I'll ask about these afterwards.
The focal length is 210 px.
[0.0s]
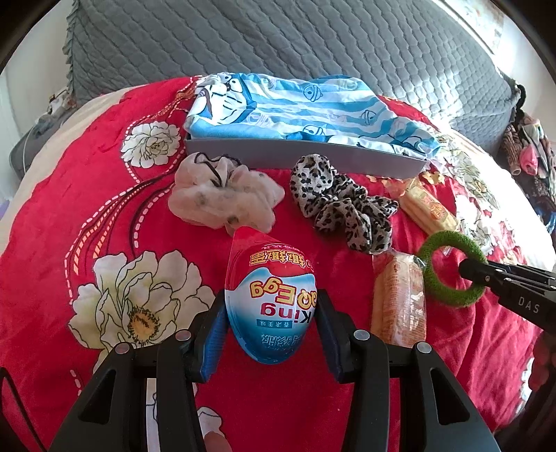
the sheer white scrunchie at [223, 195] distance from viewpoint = 13.8cm
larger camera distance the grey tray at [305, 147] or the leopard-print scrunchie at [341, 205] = The grey tray
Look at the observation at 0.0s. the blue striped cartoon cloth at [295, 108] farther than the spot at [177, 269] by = 16.1cm
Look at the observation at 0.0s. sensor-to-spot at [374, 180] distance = 23.4cm
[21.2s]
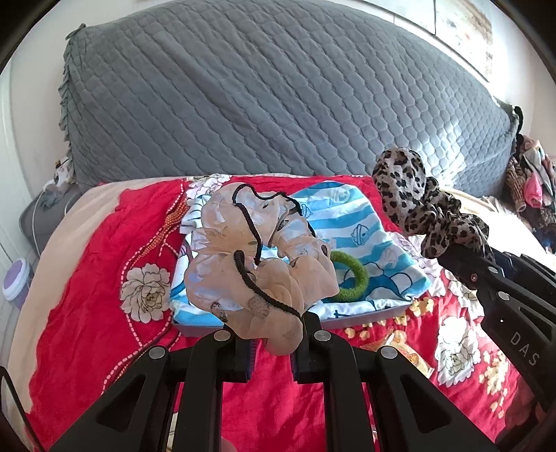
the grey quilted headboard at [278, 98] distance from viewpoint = 46.5cm
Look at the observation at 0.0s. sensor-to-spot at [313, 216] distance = 18.0cm
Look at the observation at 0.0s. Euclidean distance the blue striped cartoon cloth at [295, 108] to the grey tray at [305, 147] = 16.6cm
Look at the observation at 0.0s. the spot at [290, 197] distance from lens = 19.8cm
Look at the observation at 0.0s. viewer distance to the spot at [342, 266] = 16.0cm
